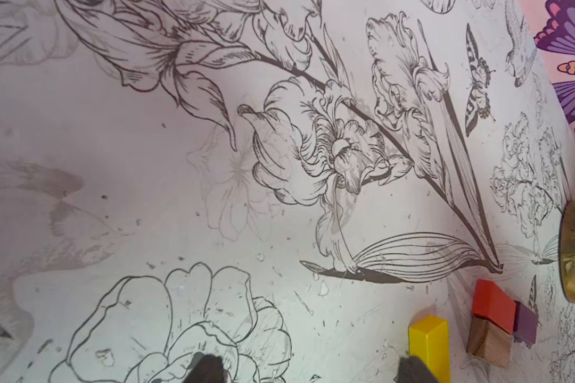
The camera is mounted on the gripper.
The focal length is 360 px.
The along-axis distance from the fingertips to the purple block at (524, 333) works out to 20cm.
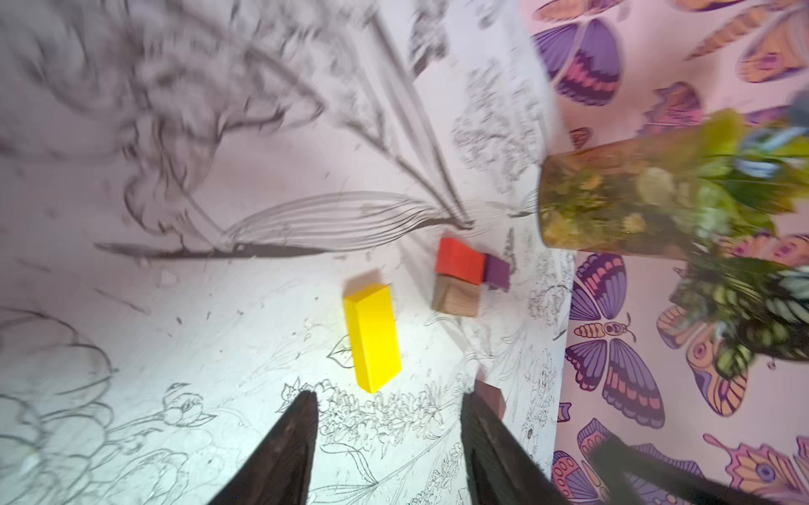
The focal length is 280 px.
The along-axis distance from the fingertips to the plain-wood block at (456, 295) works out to 14cm.
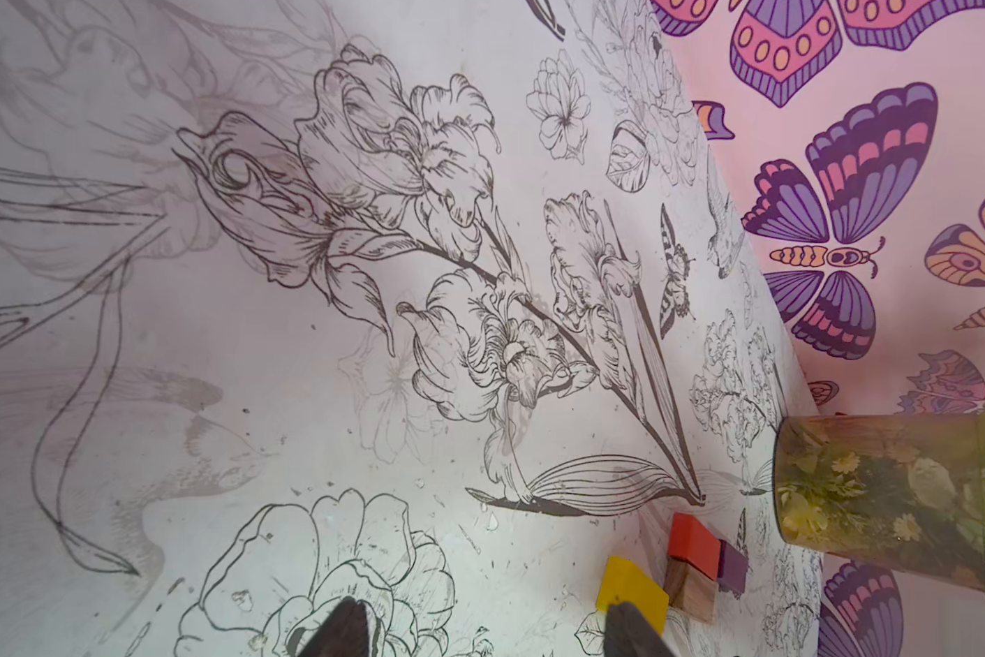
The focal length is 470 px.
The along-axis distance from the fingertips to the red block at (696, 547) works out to 19cm.
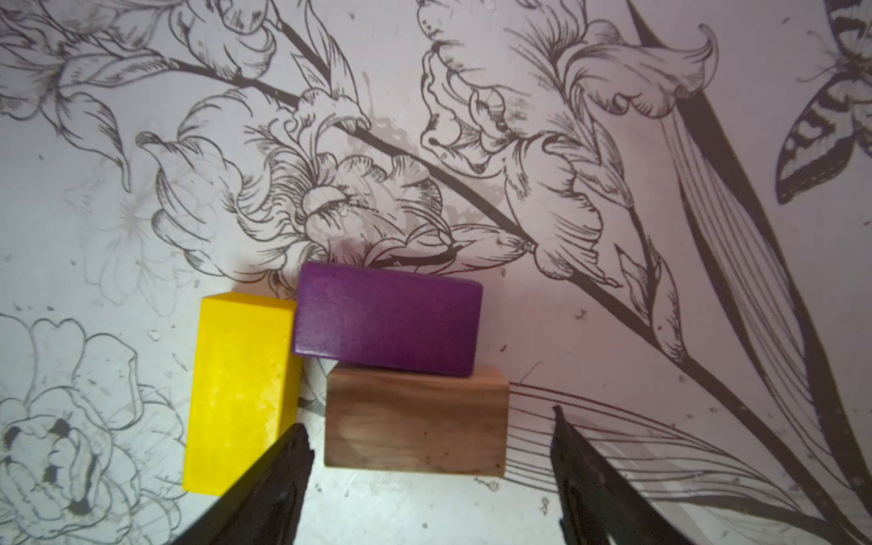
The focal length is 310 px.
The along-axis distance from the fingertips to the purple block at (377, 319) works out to 2cm.
